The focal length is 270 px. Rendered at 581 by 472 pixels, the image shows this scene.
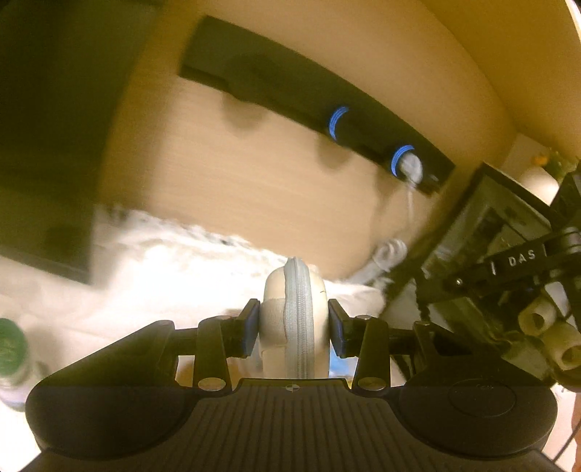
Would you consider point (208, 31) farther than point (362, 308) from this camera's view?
No

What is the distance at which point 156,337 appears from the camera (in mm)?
78

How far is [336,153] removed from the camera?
0.389m

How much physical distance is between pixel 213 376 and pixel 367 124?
1.216 ft

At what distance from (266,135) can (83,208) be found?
0.812 ft

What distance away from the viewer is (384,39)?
288 mm

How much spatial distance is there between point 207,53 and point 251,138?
13.3cm

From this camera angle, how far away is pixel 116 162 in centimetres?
29.7

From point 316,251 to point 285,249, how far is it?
6.1 cm

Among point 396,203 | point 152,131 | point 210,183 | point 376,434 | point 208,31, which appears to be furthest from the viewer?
point 396,203

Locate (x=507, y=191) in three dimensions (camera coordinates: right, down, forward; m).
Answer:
(0.351, -0.084, 0.333)

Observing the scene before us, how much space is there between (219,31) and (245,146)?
0.163 metres

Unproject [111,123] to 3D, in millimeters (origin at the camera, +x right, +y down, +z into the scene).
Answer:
(-150, -99, 170)

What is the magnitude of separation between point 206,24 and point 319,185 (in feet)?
0.940

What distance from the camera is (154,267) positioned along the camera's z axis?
1.054ft

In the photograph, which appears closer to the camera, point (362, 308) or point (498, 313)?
point (498, 313)

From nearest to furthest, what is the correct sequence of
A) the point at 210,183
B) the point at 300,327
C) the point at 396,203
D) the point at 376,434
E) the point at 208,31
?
the point at 376,434 → the point at 300,327 → the point at 208,31 → the point at 210,183 → the point at 396,203

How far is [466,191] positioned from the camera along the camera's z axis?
1.339 ft

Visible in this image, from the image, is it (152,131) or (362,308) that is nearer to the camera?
(152,131)

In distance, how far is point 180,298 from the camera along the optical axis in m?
0.345

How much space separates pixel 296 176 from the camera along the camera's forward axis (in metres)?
0.396

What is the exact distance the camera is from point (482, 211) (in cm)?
37.9

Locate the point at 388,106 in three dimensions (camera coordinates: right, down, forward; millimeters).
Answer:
(143, -203, 348)
